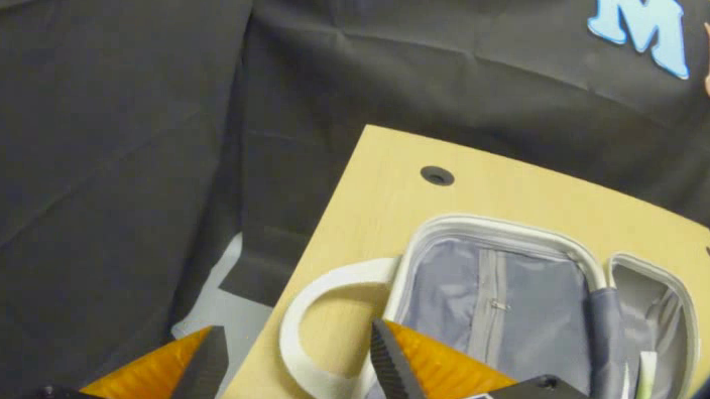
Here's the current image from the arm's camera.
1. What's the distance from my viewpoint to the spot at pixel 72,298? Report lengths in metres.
Approx. 0.493m
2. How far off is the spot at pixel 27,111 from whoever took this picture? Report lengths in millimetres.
Approx. 307mm
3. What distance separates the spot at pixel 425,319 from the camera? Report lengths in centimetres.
Approx. 29.0cm
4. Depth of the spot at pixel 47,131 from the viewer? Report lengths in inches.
Approx. 14.4in
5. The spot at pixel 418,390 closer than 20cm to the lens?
Yes
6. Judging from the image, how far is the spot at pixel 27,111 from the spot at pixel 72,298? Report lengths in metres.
Approx. 0.491m
